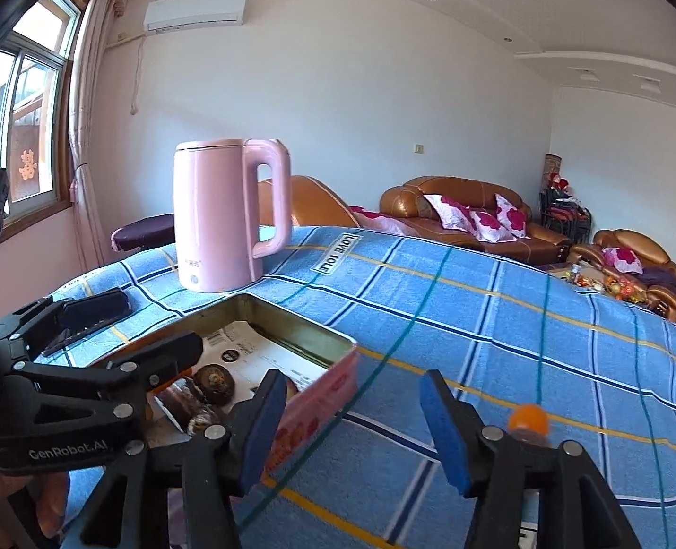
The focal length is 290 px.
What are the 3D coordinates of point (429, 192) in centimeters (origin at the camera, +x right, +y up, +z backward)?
(80.3, 74.2, -242.9)

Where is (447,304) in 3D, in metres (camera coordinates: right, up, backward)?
(0.133, -0.035, -0.334)

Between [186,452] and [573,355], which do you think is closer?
[186,452]

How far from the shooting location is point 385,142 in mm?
2416

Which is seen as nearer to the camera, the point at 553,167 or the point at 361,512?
the point at 361,512

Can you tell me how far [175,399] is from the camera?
16.6 cm

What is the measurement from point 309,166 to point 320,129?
1.082 ft

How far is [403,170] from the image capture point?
258.1 centimetres

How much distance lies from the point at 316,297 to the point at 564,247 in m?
3.355

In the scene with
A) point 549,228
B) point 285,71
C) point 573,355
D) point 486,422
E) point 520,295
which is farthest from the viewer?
point 549,228

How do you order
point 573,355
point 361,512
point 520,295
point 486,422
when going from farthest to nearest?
point 520,295 > point 573,355 > point 486,422 > point 361,512

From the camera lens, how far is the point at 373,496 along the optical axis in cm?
13.8

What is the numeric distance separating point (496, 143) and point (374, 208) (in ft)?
6.037

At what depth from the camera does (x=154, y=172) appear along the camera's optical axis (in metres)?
1.788

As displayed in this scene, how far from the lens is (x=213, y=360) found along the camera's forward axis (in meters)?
0.251

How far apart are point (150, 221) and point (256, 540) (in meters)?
2.113

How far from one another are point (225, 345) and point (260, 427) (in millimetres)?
215

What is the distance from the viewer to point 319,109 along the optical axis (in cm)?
211.1

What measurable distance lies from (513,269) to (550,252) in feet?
9.157

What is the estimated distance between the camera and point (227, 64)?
169.8 centimetres

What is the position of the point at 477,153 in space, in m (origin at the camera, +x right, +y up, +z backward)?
(1.543, 1.396, -2.802)

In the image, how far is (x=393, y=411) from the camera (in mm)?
206

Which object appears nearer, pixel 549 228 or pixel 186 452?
pixel 186 452
